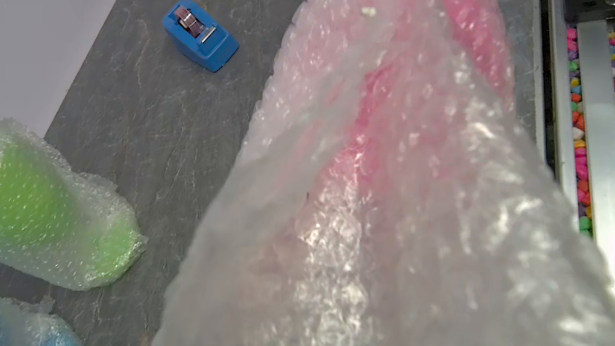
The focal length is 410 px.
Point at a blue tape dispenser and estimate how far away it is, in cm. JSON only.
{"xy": [208, 43], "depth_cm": 53.9}
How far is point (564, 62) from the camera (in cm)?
36.1
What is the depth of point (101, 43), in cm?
74.2
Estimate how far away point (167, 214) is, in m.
0.475
